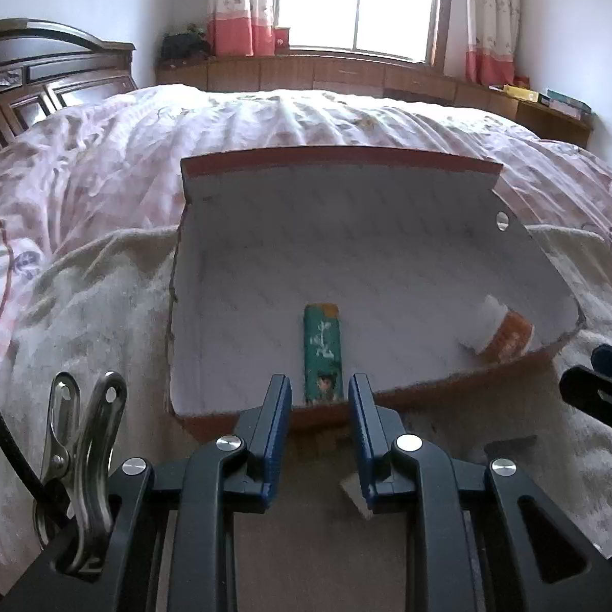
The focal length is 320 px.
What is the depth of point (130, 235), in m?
0.252
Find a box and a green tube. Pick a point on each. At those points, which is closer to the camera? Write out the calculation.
Box: at (342, 205), depth ≈ 25.0 cm
Green tube: at (321, 350), depth ≈ 19.1 cm
Compare the depths: 19.1 < 25.0
Answer: green tube
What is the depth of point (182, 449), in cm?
15.4
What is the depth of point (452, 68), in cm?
203.4
